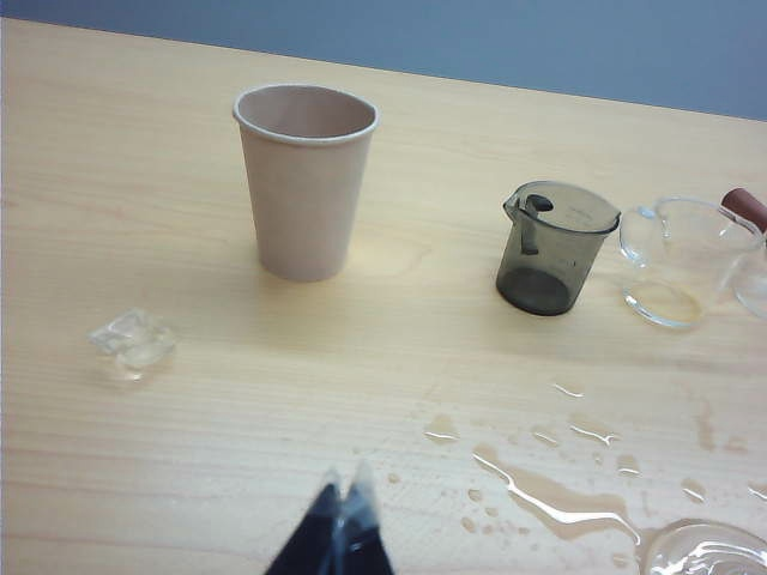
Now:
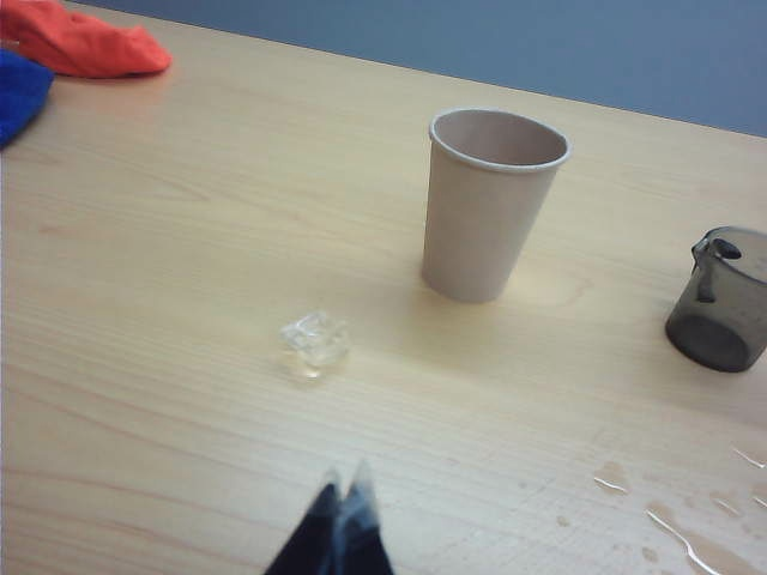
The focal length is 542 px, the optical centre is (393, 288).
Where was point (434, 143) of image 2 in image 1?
[239, 122]
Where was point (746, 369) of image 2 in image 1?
[568, 310]
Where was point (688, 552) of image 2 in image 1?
[510, 486]
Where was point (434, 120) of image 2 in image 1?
[239, 99]
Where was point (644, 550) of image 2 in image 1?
[470, 492]
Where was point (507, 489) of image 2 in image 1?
[340, 458]
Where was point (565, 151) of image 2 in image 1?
[372, 120]
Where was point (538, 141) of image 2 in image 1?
[348, 113]
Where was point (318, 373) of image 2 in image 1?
[140, 374]
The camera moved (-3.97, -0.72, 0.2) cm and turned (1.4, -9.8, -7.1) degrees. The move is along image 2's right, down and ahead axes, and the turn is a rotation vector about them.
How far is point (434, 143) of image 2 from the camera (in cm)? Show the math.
Same point in image 1: (239, 122)
Lens distortion: small
With the camera's turn undone = (239, 122) rotated by (-1.4, 9.8, 7.1) degrees = (356, 130)
Disparity in x = 356 - 434 = -78 px
Pixels from centre = 356 - 393 = -37 px
Depth = (focal length * move right - pixels from centre * move ahead) / disparity = (542 * (-3.97) - (-37) * 0.2) / (-78) = (-2151.74 - (-7.4)) / (-78) = -2144.34 / (-78) = 27.5 cm
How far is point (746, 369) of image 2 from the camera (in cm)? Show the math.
Same point in image 1: (568, 310)
Lens distortion: small
With the camera's turn undone = (568, 310) rotated by (-1.4, 9.8, 7.1) degrees = (672, 355)
Disparity in x = 672 - 746 = -74 px
Pixels from centre = 672 - 393 = 279 px
Depth = (focal length * move right - pixels from centre * move ahead) / disparity = (542 * (-3.97) - 279 * 0.2) / (-74) = (-2151.74 - 55.8) / (-74) = -2207.54 / (-74) = 29.8 cm
